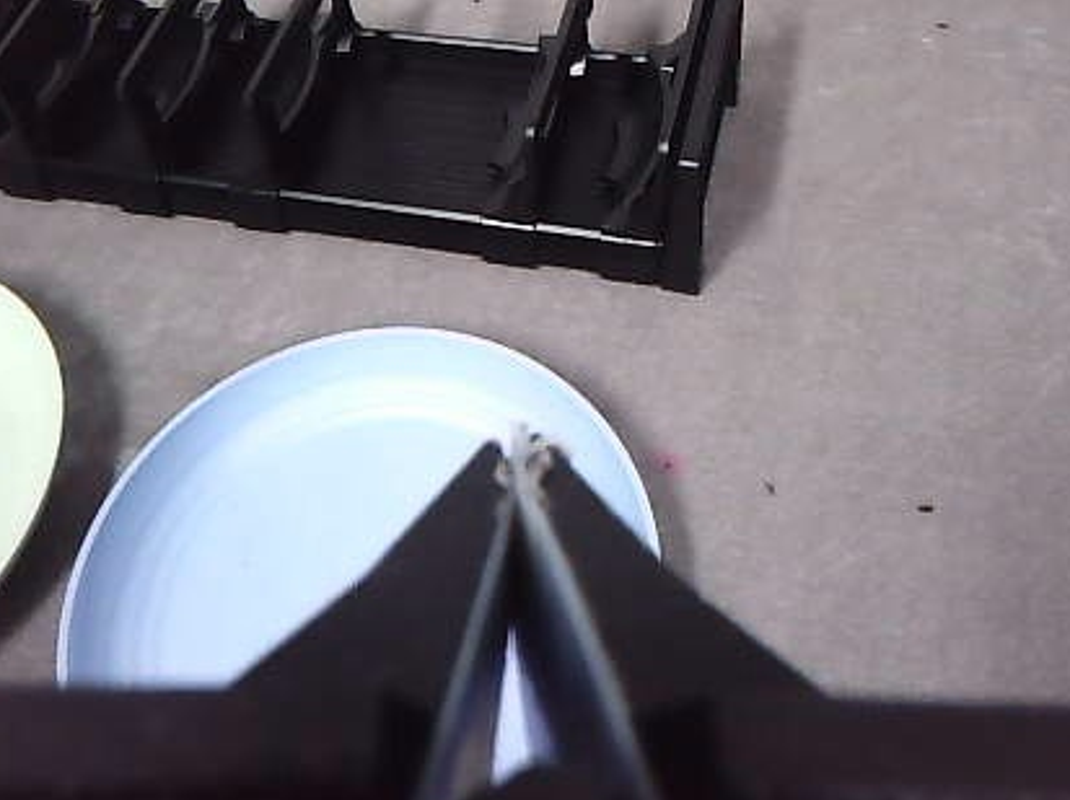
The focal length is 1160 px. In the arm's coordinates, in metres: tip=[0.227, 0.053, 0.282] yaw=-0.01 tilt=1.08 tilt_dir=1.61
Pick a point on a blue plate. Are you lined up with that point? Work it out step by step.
Blue plate: pixel (304, 503)
Spot straight below the gripper: below the picture
Gap right in the picture ≈ -0.104 m
Gap up in the picture ≈ 0.139 m
Picture right, in the arm's axes = (cos(yaw), sin(yaw)) = (cos(-0.01), sin(-0.01)) = (1.000, -0.010)
Picture up, in the arm's axes = (-sin(yaw), cos(yaw)) = (0.010, 1.000)
Move = gap right × picture right + gap up × picture up = -0.104 × (1.000, -0.010) + 0.139 × (0.010, 1.000) = (-0.103, 0.140) m
Goal = tip + move = (0.227, 0.053) + (-0.103, 0.140) = (0.124, 0.193) m
Distance to move = √((-0.103)² + 0.140²) = 0.174 m
Lined up (within 0.02 m)? 0.174 ≥ 0.02, so no
